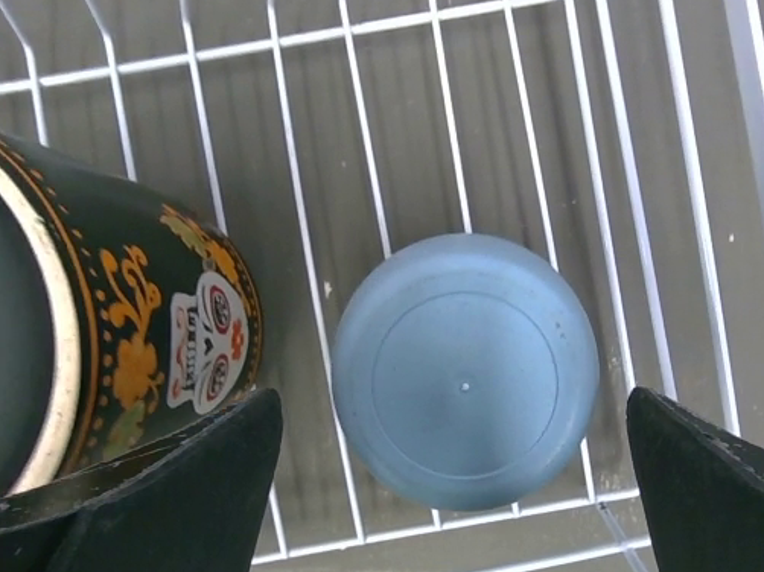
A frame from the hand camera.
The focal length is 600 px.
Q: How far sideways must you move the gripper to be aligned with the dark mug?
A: Left: 68 millimeters
